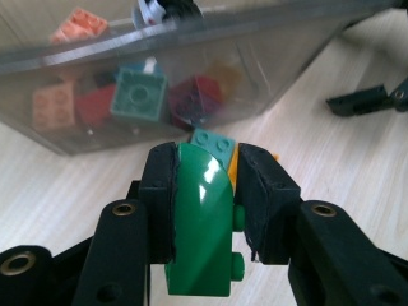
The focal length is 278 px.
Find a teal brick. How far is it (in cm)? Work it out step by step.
Position in the image: (213, 144)
Edge pixels: (191, 138), (231, 155)
Size in the image = √((231 - 191)² + (155 - 138)²) = 43 px
Real size ≈ 3.2 cm
Distance from the camera = focal length · real size / size in the image = 278 · 3.2 / 43 = 20.7 cm
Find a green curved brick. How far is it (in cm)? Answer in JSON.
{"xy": [201, 217], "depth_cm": 9.0}
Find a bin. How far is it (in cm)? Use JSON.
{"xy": [124, 94], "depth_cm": 14.7}
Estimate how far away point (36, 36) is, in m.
0.254
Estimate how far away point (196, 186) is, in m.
0.094
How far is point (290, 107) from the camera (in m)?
0.242
